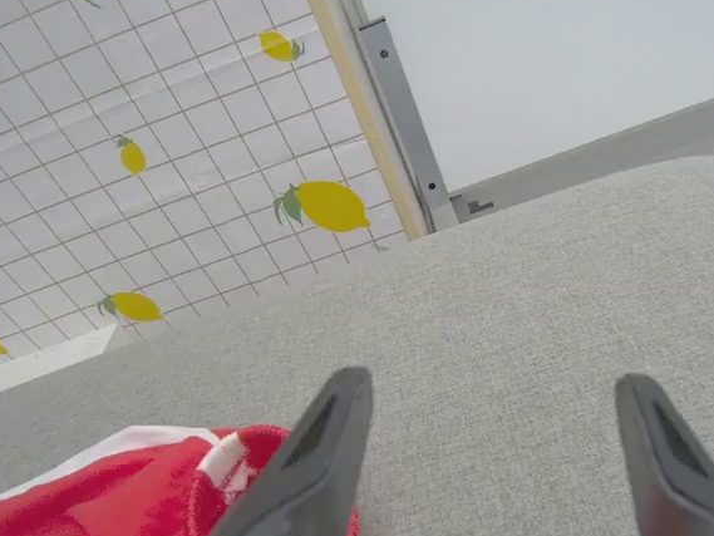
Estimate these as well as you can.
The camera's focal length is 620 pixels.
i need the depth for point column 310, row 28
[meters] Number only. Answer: 0.714
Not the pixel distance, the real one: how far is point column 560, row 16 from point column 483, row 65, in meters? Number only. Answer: 0.121
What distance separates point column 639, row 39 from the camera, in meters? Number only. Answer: 0.852
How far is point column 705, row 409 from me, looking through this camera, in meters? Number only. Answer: 0.204
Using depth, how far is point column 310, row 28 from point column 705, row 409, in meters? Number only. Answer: 0.620
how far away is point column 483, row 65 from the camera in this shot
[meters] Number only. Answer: 0.883
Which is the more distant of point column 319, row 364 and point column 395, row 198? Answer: point column 395, row 198
